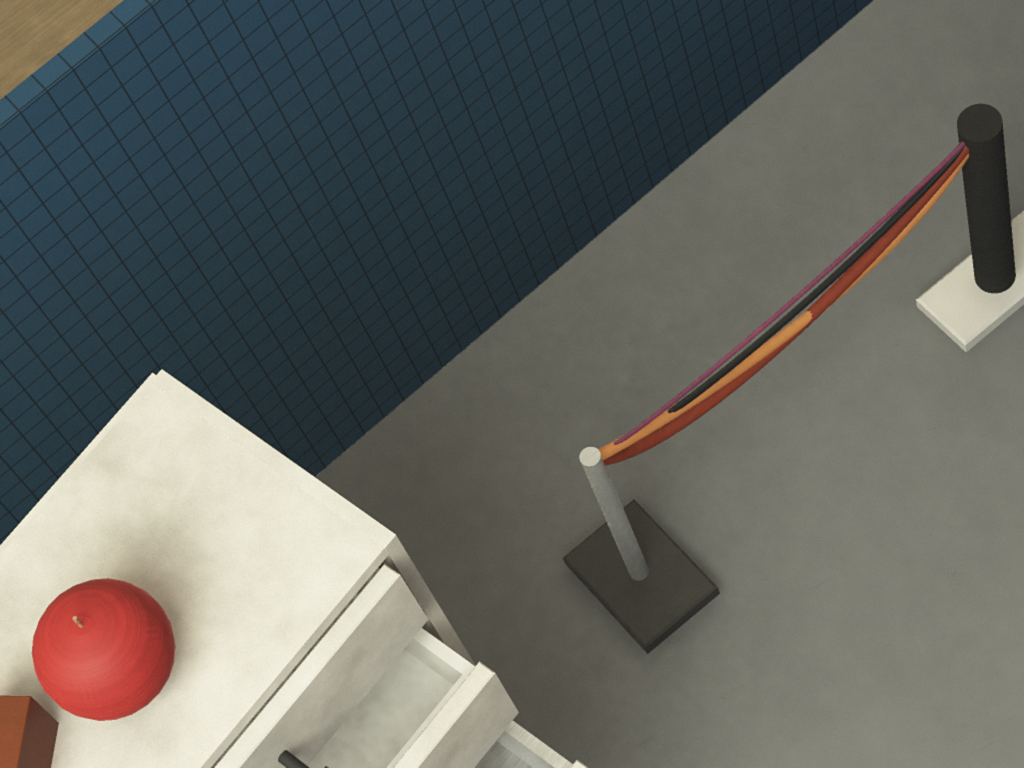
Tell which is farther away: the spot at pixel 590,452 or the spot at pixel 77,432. spot at pixel 77,432
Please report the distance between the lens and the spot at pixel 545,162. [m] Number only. 2.39
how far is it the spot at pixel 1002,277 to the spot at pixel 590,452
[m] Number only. 0.37
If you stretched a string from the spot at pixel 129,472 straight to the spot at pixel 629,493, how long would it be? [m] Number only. 0.50
